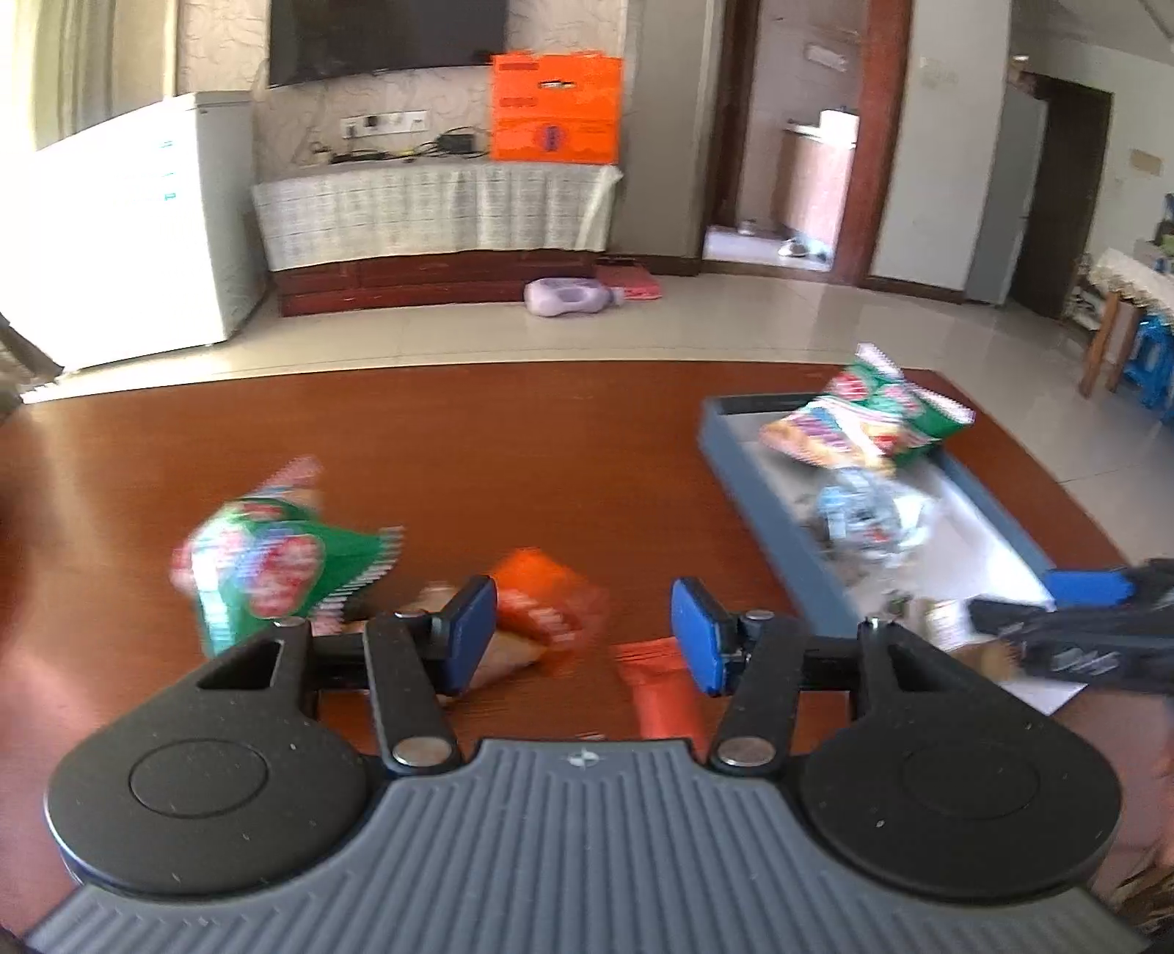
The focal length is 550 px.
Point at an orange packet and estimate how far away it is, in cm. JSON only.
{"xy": [548, 604], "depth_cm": 25.7}
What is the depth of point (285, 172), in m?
1.653
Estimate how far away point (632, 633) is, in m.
0.276
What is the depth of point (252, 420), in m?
0.409
